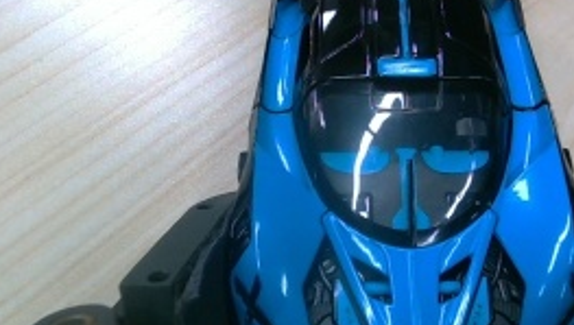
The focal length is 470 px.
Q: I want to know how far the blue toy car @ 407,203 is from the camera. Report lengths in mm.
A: 76 millimeters
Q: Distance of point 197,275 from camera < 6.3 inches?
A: yes
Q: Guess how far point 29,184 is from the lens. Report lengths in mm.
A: 129 millimeters
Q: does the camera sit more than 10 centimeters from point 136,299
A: no
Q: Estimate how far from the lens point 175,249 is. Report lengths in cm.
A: 7.3 centimeters
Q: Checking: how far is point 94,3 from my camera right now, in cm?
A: 16.8 centimeters
